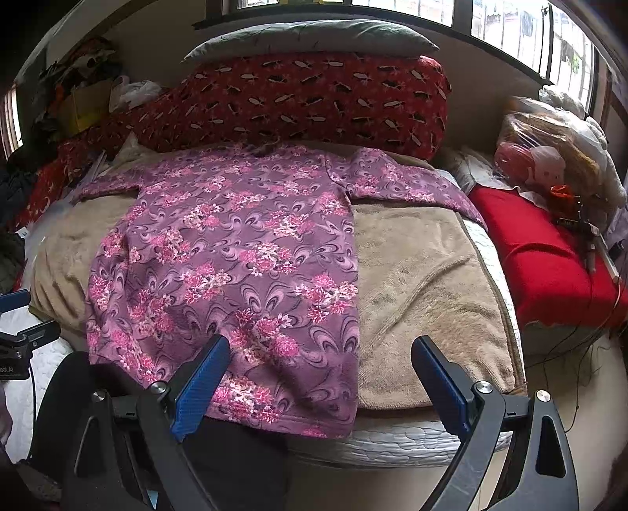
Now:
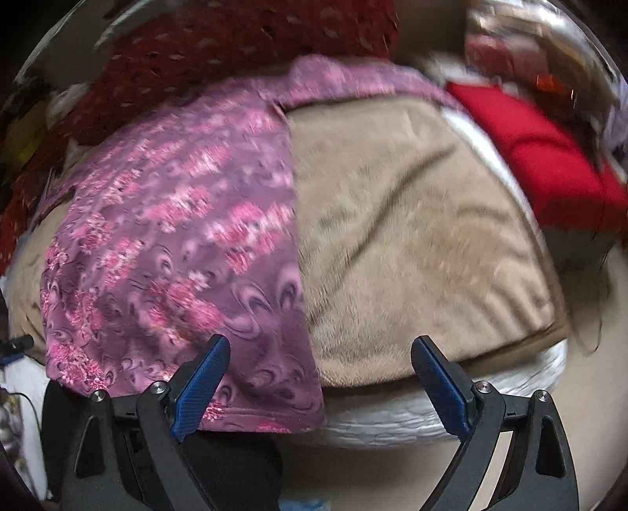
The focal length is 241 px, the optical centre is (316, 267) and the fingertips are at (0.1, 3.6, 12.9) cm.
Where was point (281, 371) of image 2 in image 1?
[335, 392]
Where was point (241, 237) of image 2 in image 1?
[320, 299]
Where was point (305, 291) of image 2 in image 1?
[360, 343]
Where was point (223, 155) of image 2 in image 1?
[302, 224]
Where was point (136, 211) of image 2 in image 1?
[220, 246]
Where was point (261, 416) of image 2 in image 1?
[308, 423]
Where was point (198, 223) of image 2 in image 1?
[285, 278]
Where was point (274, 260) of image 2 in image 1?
[343, 319]
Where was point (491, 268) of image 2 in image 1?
[475, 347]
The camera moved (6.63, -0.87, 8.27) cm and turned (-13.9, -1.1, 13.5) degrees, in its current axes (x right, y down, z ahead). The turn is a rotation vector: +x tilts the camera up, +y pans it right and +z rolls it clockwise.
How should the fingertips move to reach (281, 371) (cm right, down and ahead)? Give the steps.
In image 1: (335, 392)
Lens distortion: too large to triangulate
Depth by eye ≈ 14.7 cm
Right of the camera ≈ -2.3 cm
Down from the camera ≈ 6.9 cm
From the fingertips = (right, down, depth) - fingertips = (-2.3, 6.9, 14.7) - (0.1, 3.6, 12.9) = (-2.4, 3.3, 1.8) cm
If I closed now, would that point be between the fingertips? no
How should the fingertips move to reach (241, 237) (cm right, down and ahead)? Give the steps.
In image 1: (320, 299)
Lens distortion: small
With the camera's turn undone = (320, 299) rotated by (13.9, 1.1, -13.5) degrees = (325, 238)
Shift in x = 325 - 241 = 84 px
Pixels from centre = 325 - 316 = 9 px
Depth = (focal length × move right - pixels from centre × move ahead) / shift = (241 × 6.63 - 9 × 8.27) / 84 = (1597.83 - 74.43) / 84 = 1523.4 / 84 = 18.1 cm
Right of the camera ≈ -5.9 cm
Down from the camera ≈ -2.4 cm
From the fingertips = (right, down, depth) - fingertips = (-5.9, -2.4, 18.1) - (0.1, 3.6, 12.9) = (-6.0, -6.0, 5.2) cm
If I closed now, would that point be between the fingertips? no
